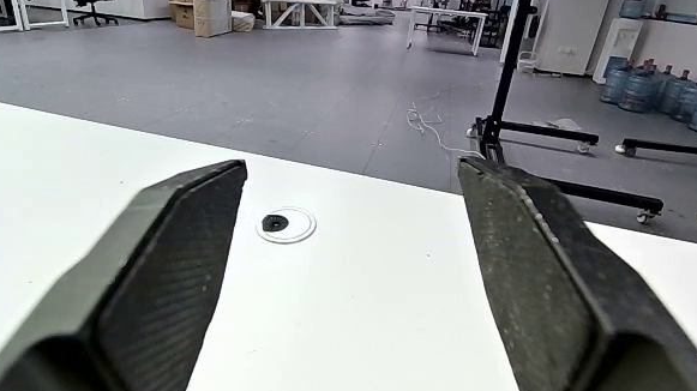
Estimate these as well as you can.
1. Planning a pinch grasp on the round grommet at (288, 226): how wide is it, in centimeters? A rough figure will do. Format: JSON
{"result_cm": 6}
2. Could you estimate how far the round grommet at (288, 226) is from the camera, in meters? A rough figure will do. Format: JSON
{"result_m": 0.37}
